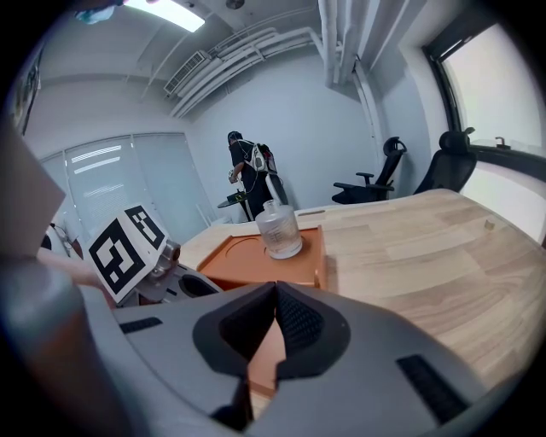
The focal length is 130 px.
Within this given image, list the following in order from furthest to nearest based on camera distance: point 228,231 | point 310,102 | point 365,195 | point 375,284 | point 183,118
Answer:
point 183,118 > point 310,102 > point 365,195 > point 228,231 > point 375,284

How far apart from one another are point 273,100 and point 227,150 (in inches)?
44.96

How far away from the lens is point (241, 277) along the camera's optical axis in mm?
195

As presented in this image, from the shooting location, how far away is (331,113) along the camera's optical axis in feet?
4.705

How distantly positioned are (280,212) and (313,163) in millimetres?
1863

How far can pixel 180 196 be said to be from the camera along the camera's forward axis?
1974 mm

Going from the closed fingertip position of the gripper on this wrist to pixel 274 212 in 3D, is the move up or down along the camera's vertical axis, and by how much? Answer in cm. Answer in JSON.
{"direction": "up", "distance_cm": 6.1}

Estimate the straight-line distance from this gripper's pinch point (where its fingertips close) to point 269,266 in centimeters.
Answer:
10.3

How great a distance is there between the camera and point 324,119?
1497mm

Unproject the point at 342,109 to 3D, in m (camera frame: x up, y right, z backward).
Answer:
(1.503, 0.937, -1.360)

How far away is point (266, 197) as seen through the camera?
133.5 cm

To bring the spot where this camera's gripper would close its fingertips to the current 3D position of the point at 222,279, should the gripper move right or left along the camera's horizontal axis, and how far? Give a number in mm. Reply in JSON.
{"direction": "left", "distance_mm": 85}

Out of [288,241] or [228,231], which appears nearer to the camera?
[288,241]

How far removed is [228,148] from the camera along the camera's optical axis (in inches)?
81.24

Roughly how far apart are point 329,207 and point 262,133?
1874 mm

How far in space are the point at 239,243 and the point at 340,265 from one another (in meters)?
0.238

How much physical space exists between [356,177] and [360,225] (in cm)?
172.8

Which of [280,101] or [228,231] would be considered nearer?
[228,231]

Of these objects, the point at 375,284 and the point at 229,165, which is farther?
the point at 229,165

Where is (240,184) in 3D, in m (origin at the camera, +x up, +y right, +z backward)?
(0.598, -0.634, -2.259)

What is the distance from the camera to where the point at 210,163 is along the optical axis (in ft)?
7.395

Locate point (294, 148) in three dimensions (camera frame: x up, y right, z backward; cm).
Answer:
(103.1, 29.4, -178.8)

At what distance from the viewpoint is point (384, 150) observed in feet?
2.646

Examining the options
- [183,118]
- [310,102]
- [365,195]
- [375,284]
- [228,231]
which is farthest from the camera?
[183,118]

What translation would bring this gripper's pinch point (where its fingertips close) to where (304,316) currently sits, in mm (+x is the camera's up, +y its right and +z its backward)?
(-13, 27, 34)

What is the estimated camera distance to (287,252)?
8.26 inches

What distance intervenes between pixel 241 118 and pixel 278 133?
2.390 ft
